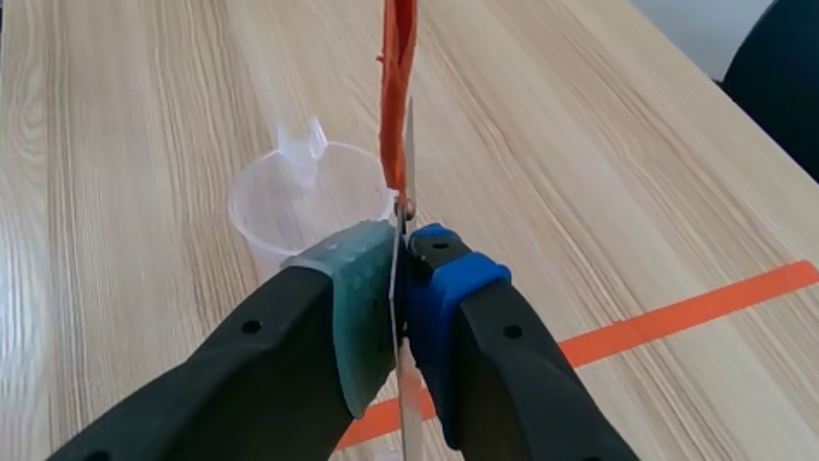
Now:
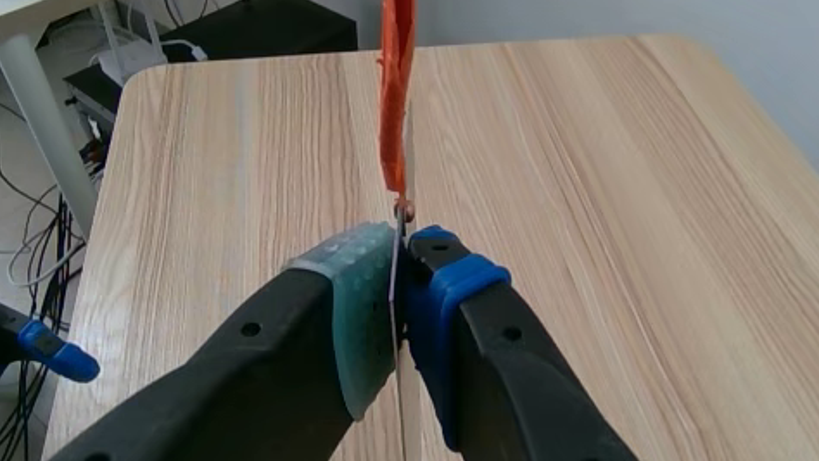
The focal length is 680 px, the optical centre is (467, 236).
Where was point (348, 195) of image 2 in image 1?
[219, 22]
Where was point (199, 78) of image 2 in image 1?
out of view
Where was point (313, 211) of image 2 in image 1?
[191, 35]
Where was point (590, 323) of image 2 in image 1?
[419, 84]
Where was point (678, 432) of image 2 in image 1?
[486, 140]
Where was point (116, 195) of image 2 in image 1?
[18, 39]
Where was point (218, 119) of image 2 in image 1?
out of view
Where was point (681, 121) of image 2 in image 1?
out of view
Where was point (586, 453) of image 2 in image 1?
on the gripper
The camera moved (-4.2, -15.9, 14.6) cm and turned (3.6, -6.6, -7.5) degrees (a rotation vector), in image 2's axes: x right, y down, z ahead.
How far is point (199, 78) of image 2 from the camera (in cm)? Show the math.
Match in image 1: out of view, so can't triangulate
Depth ≈ 64.4 cm
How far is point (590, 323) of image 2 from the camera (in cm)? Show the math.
Match in image 1: (419, 84)
Lens distortion: small
Without the rotation = (419, 84) rotated by (-3.6, 6.6, 7.5) degrees = (515, 128)
Disparity in y = 128 − 323 = -195 px
Pixels from centre = 128 − 236 = -108 px
Depth = (focal length × move down − pixels from centre × move ahead) ÷ disparity = (680 × (-15.9) − (-108) × 14.6) ÷ (-195) = (-10812 − (-1576.8)) ÷ (-195) = -9235.2 ÷ (-195) = 47.4 cm
